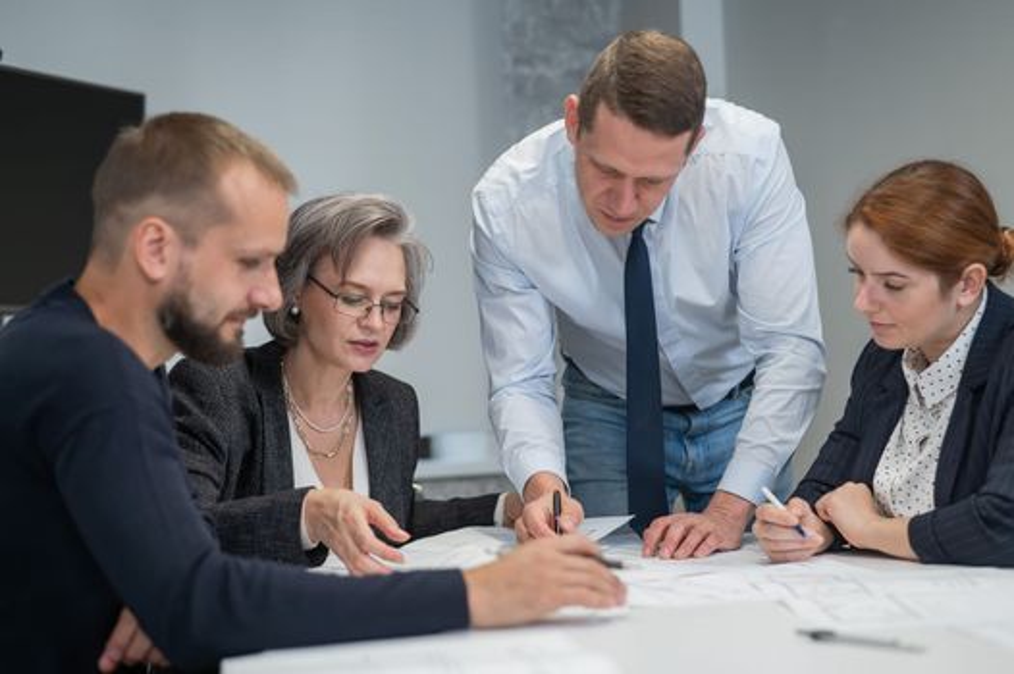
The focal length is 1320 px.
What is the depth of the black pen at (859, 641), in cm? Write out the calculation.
Opposite edges: (796, 633), (919, 646)
Actual size across the line of sight ≈ 12.7 cm
Size in pixels = √((919 - 796)² + (646 - 633)²) = 124 px
Distance = focal length × actual size / size in pixels = 1320 × 12.7 / 124 = 135.2 cm
